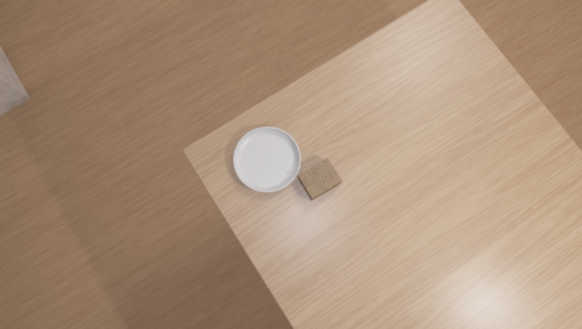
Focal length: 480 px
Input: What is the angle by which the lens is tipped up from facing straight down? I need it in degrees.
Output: 13
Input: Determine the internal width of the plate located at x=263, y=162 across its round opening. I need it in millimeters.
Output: 156
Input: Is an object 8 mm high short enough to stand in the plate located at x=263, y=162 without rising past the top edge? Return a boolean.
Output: true
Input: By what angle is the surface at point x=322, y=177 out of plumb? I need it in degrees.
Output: 90
